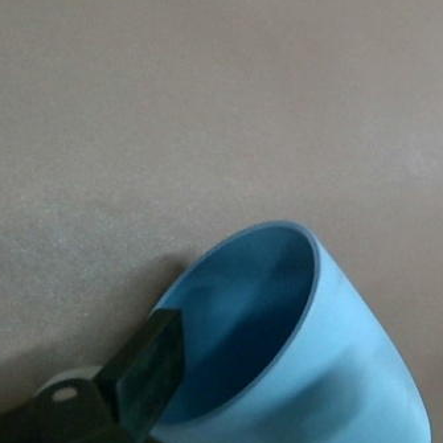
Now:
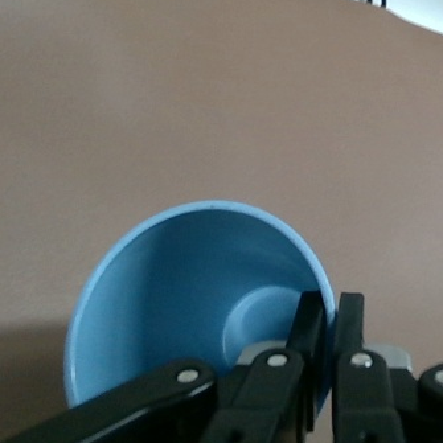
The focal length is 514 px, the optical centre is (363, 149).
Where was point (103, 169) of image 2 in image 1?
[245, 56]
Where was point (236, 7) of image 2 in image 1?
out of view
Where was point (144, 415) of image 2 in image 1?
on the gripper
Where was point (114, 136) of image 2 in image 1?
[250, 22]
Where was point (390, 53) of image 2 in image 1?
out of view
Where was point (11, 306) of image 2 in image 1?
[189, 188]
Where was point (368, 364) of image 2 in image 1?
on the gripper
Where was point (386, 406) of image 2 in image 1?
on the gripper
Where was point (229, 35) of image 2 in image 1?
out of view
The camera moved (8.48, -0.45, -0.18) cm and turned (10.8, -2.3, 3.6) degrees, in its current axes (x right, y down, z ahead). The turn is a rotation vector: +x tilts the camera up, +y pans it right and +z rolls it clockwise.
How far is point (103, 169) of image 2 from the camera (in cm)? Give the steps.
Match in image 1: (245, 56)
Lens distortion: small
Without the rotation = (245, 56) rotated by (-10.8, 2.3, -3.6) degrees = (266, 161)
Disparity in x = 266 - 103 = 163 px
Pixels from centre = 266 - 363 = -97 px
Depth = (focal length * move right - pixels from centre * move ahead) / disparity = (514 * 8.48 - (-97) * (-0.18)) / 163 = (4358.72 - 17.46) / 163 = 4341.26 / 163 = 26.6 cm
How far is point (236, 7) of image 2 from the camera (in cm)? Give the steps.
Match in image 1: out of view, so can't triangulate
Depth by eye ≈ 39.3 cm
